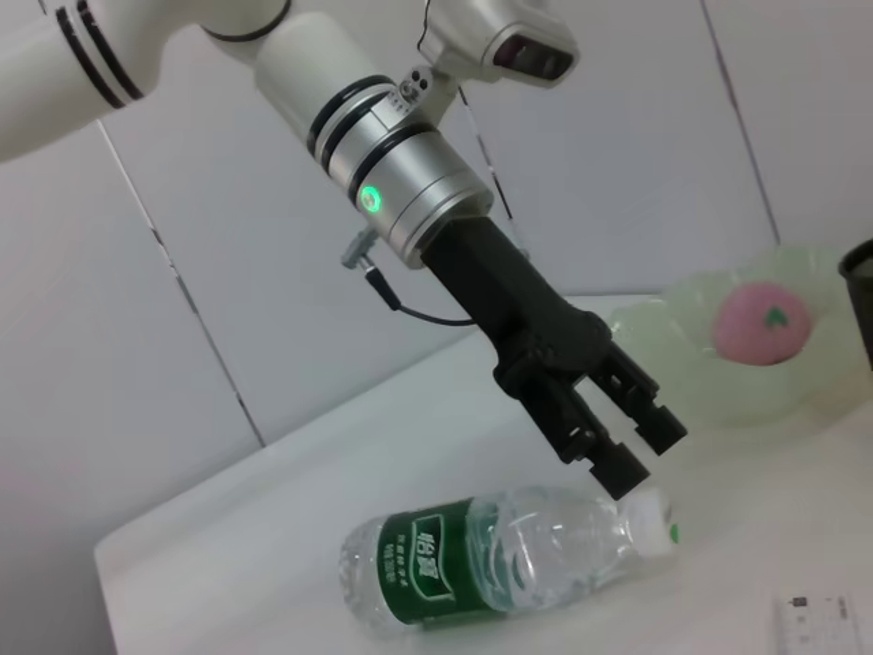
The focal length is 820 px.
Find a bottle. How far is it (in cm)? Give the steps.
Location: (528, 549)
Edges: (343, 587), (668, 522)
Span in pixels = √((668 − 343)² + (587 − 522)²) = 331 px
Real span ≈ 17.8 cm
Distance from the camera = focal length × real span / span in pixels = 820 × 17.8 / 331 = 44.1 cm
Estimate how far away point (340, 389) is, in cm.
98.9
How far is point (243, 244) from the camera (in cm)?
92.6
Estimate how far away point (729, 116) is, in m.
0.70
